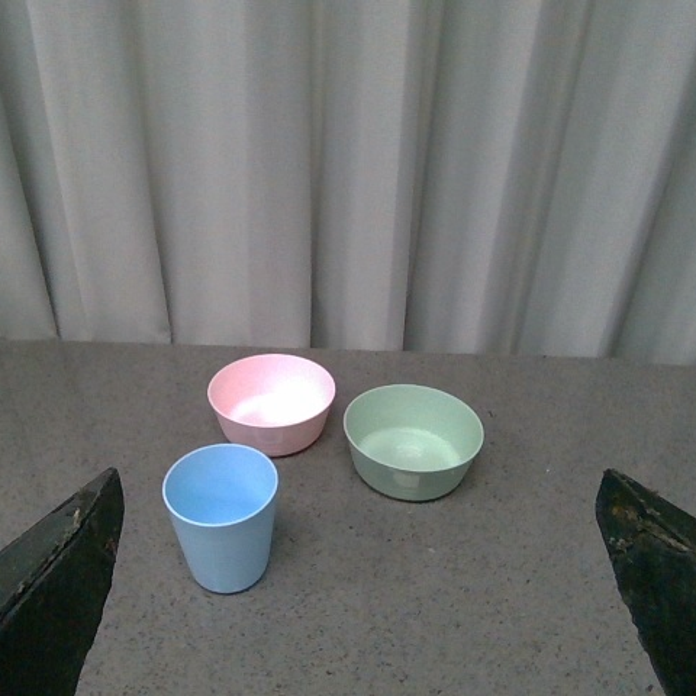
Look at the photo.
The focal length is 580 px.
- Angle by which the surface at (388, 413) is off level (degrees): 69
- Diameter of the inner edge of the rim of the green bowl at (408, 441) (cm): 11
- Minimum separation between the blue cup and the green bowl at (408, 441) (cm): 9
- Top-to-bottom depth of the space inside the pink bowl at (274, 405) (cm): 4
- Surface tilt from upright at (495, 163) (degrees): 3
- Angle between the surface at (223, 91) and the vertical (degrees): 2
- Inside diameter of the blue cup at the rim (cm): 7
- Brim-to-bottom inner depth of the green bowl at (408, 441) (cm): 4
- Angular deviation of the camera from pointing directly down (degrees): 60
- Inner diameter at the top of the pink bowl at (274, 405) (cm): 11
